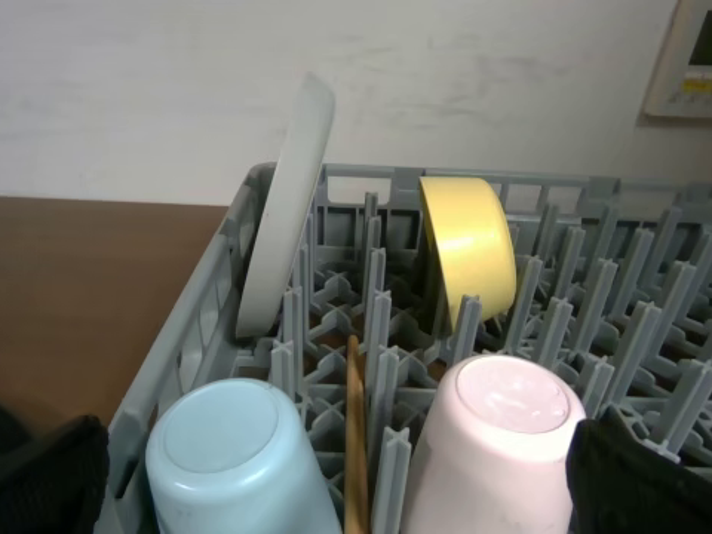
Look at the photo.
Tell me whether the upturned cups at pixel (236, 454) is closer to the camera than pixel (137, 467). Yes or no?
yes

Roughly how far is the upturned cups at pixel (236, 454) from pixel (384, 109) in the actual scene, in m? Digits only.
0.479

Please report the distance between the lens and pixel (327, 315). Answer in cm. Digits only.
39.0

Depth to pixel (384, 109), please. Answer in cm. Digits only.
56.8

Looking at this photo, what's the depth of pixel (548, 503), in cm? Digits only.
18.2

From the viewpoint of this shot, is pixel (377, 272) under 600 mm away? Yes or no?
yes

